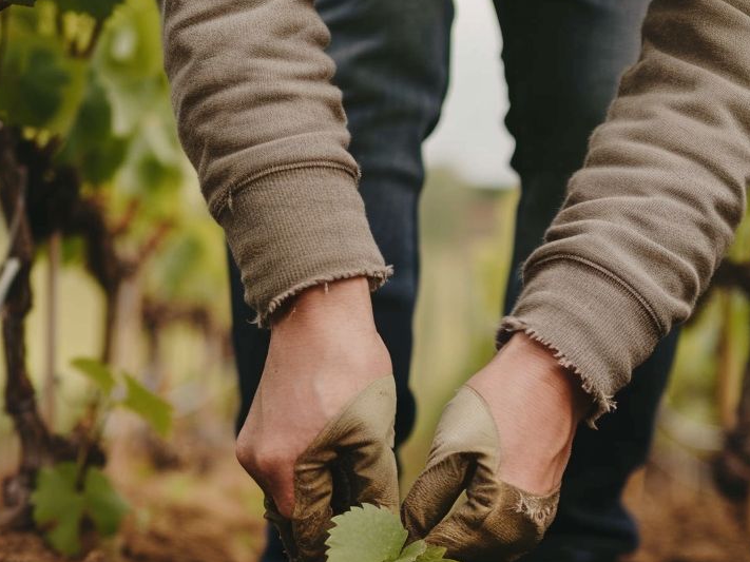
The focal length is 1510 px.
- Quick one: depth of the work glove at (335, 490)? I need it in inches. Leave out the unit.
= 37.2
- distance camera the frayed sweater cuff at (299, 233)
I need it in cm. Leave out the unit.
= 91.8
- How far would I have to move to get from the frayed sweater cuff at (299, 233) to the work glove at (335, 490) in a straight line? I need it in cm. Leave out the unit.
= 16.1
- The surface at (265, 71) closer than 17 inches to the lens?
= no
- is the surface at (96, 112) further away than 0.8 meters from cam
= yes
